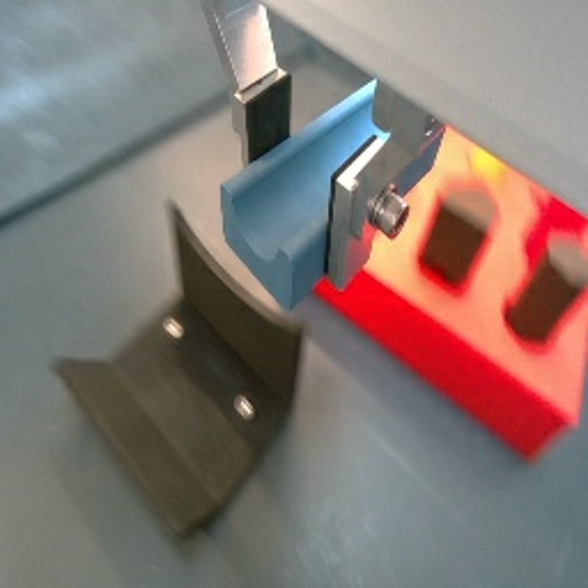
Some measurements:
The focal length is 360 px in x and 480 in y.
Under 50 centimetres from the camera, the point at <313, 331>?
yes
Please tell me the depth of the point at <506, 556> as seen from the camera. Roughly is fine. Spell it out.
twenty-three centimetres
In this picture, how far from the camera is the point at <559, 534>? Roughly is fine. Spell it out.
twenty-four centimetres
If you measured from the camera, would the point at <285, 290> or the point at <256, 556> be closer?
the point at <285, 290>
Now find how far the point at <313, 331> is from the point at <256, 556>. Roughly is fine. Spell it out.
fourteen centimetres
How far is the point at <230, 173> from me, looking through this camera? Roughly is fine. Spell it out.
forty centimetres
